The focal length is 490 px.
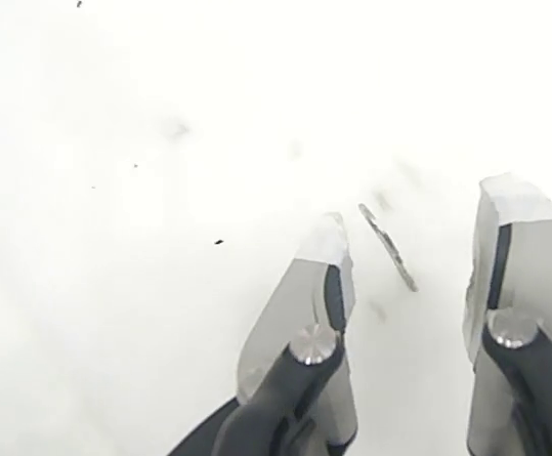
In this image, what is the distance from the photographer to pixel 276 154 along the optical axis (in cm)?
17.0

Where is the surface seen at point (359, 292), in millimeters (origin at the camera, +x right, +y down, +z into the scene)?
(28, 21, 158)

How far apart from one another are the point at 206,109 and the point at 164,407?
0.334 feet

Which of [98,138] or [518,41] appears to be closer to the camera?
[518,41]

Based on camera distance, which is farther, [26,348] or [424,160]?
[26,348]

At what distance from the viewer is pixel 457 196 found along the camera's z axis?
0.504 feet

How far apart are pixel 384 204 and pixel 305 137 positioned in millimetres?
35

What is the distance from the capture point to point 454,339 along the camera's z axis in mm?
149

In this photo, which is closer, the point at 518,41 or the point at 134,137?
the point at 518,41

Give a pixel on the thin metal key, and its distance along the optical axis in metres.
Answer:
(389, 245), 0.157 metres

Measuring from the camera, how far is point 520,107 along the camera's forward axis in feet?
0.50

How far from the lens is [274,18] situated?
177 millimetres

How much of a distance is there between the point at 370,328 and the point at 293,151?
2.55 inches

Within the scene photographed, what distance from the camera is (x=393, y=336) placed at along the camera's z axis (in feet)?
0.51

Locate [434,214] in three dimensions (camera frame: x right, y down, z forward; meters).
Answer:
(0.052, -0.005, 0.155)

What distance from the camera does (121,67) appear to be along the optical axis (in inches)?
7.44

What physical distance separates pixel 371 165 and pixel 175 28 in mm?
88

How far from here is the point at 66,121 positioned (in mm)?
192
